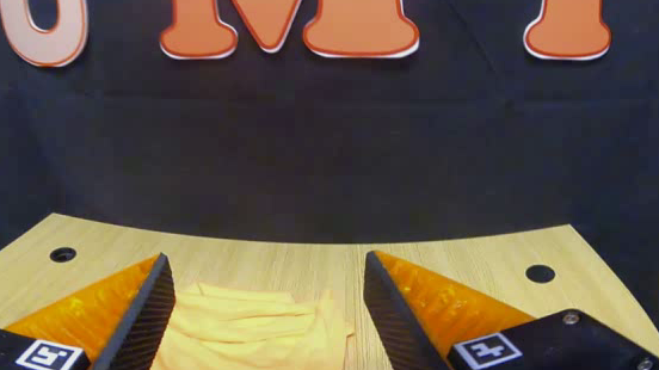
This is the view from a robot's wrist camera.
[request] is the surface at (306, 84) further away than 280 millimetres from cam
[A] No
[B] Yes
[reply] B
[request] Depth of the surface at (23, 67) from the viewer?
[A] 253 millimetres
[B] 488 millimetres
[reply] B
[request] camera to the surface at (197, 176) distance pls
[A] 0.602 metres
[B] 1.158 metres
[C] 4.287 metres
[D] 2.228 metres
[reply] A
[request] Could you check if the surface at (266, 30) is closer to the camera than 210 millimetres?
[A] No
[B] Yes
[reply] A
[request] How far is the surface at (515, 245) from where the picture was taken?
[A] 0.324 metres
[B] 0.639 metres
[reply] B
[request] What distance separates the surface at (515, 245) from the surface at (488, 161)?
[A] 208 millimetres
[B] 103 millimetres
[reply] A
